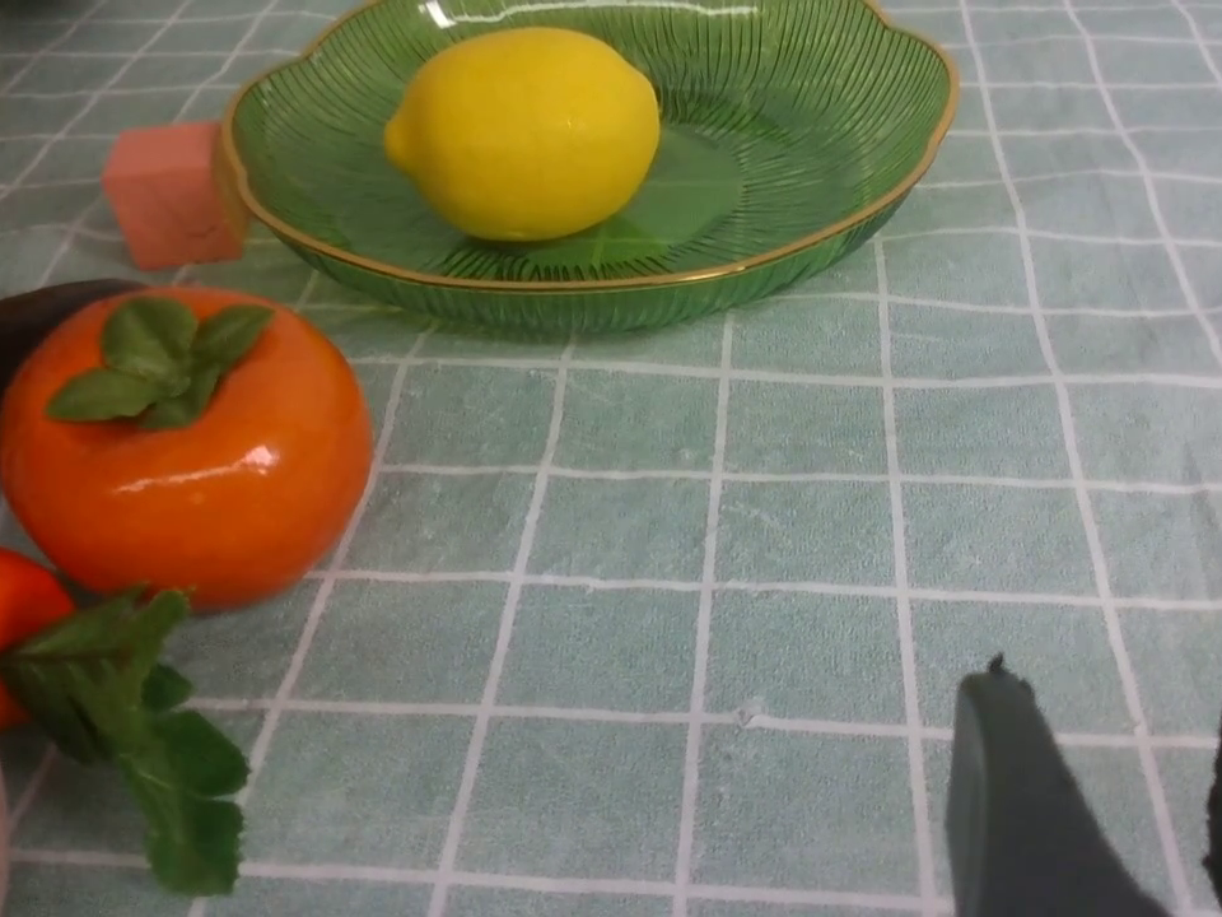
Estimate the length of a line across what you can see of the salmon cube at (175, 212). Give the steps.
True size ≈ 4.7 cm
Opposite edges: (164, 126), (182, 265)
Size in the image = √((182 − 164)² + (265 − 126)²) = 140 px
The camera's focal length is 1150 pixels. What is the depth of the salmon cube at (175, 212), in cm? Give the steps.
Depth = focal length × true size ÷ size in the image = 1150 × 4.7 ÷ 140 = 38.6 cm
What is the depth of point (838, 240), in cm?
34.9
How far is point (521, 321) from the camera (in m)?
0.349
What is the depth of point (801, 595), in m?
0.289
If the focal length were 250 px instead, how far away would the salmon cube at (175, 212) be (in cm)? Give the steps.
Depth = focal length × true size ÷ size in the image = 250 × 4.7 ÷ 140 = 8.4 cm
